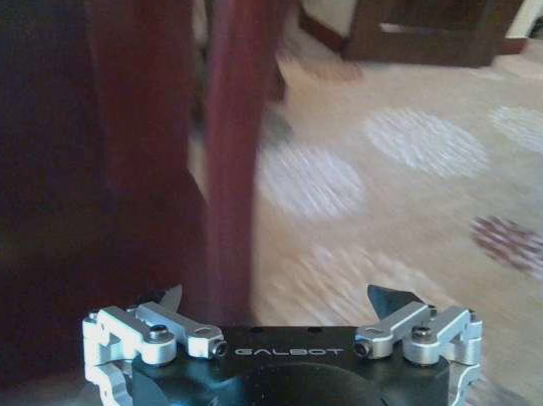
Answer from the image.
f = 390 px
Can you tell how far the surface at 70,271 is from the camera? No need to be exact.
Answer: Roughly 74 cm.
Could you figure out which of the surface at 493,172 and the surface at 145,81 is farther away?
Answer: The surface at 493,172 is further away.
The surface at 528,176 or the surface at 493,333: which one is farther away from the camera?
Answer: The surface at 528,176 is more distant.
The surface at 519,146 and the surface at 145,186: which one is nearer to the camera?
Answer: Closer: the surface at 145,186
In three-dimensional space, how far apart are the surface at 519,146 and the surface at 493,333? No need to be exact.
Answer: approx 91 cm
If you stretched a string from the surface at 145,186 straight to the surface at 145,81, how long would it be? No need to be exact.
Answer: I get 26 cm.
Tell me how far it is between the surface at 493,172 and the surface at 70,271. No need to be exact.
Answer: My estimate is 128 cm.
